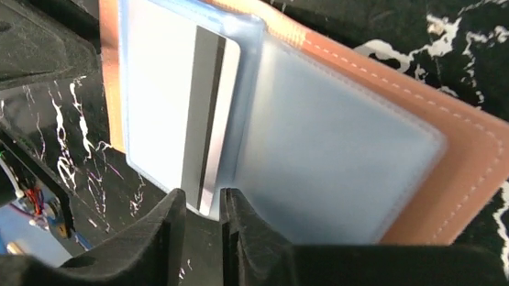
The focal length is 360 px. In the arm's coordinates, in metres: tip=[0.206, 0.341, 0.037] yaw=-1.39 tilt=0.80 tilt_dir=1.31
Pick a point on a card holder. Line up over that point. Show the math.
Card holder: at (476, 161)
Where the gripper would land: (213, 186)
Gap right in the picture ≈ 0.081 m
Gap up in the picture ≈ 0.045 m
Picture right, in the arm's axes = (cos(yaw), sin(yaw)) = (cos(-1.39), sin(-1.39)) = (0.180, -0.984)
Picture up, in the arm's axes = (-sin(yaw), cos(yaw)) = (0.984, 0.180)
Move = gap right × picture right + gap up × picture up = 0.081 × (0.180, -0.984) + 0.045 × (0.984, 0.180) = (0.059, -0.072) m
Goal = tip + move = (0.206, 0.341) + (0.059, -0.072) = (0.265, 0.269) m
Length of the move = √(0.059² + (-0.072)²) = 0.093 m
Lined up before moving (within 0.02 m)? 0.093 ≥ 0.02, so no
